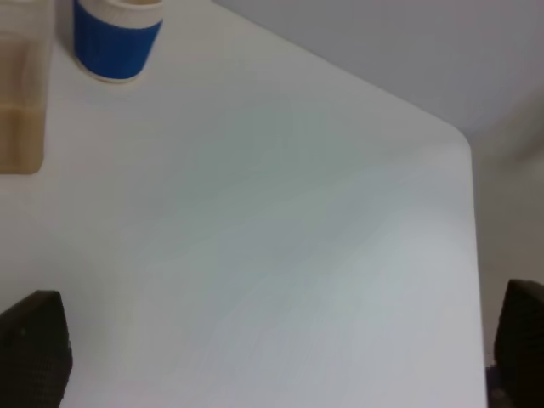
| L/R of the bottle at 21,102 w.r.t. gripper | Left. |
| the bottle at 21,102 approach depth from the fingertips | 0.191 m. |
